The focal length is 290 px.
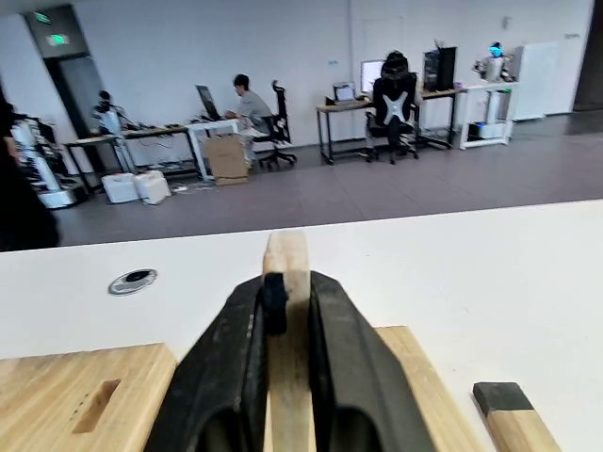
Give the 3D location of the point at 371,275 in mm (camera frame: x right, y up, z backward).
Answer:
(88, -32, -341)

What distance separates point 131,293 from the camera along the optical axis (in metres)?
0.377

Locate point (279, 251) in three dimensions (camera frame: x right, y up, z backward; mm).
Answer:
(-5, -1, -83)

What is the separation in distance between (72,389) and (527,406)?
11.84 inches

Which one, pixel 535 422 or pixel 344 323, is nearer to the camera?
pixel 344 323

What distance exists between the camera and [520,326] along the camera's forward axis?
25.2 cm

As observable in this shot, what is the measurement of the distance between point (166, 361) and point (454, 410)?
0.651 ft

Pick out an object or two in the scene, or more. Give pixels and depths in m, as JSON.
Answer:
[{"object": "thin wooden bar", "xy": [285, 260], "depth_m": 0.079}]

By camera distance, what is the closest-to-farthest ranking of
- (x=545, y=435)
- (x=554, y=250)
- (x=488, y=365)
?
(x=545, y=435)
(x=488, y=365)
(x=554, y=250)

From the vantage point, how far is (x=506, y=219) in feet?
1.334

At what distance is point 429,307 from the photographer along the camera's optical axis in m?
0.285

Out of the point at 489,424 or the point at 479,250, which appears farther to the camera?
the point at 479,250

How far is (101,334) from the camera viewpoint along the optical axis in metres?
0.319

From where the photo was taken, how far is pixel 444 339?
24.9cm

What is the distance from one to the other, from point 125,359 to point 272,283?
0.658ft

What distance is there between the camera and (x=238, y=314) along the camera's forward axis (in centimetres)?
7.2

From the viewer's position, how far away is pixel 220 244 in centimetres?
46.4

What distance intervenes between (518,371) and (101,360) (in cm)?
31.6
